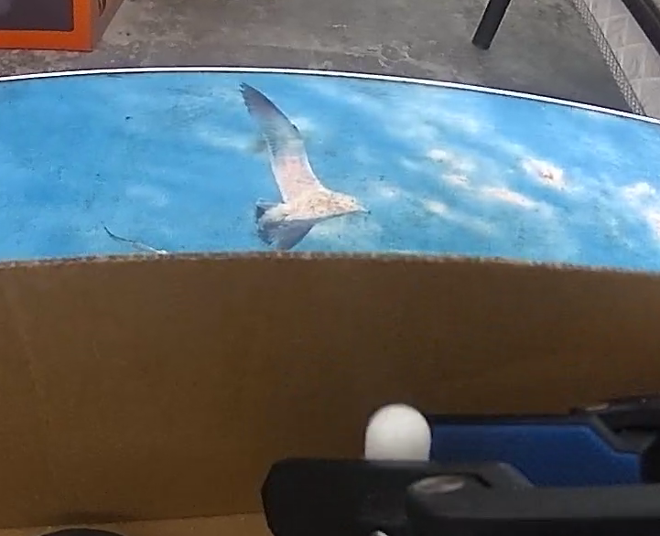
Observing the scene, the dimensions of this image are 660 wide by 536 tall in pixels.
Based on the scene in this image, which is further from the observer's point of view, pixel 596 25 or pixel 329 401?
pixel 596 25

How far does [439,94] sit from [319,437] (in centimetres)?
24.5

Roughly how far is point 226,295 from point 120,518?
0.102m

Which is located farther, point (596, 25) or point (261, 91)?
point (596, 25)

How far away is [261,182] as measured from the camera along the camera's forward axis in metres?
0.289

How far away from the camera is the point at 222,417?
148 mm

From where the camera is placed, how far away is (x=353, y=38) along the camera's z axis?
126.8 cm

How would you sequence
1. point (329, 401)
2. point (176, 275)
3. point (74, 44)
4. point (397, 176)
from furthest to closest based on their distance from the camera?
point (74, 44) → point (397, 176) → point (329, 401) → point (176, 275)

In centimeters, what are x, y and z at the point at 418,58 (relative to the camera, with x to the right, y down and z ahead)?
(16.1, -40.8, 126.6)

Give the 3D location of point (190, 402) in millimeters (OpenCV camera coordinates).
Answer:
(-30, 28, 141)

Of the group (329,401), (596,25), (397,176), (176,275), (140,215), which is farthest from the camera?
(596,25)

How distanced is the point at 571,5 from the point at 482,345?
5.523ft

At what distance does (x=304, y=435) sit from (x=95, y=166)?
175 mm

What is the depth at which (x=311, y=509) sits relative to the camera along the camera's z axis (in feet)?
0.357

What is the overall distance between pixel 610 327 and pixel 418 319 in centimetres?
4.6

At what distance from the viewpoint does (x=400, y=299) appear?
126 millimetres

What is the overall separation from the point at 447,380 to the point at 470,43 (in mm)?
1318

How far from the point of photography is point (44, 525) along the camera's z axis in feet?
0.582

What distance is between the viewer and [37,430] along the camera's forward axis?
138 millimetres

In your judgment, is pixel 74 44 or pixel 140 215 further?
pixel 74 44

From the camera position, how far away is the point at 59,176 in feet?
0.899

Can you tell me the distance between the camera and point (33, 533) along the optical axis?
0.580ft

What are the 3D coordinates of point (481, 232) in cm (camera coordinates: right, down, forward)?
(6.5, -1.6, 29.4)
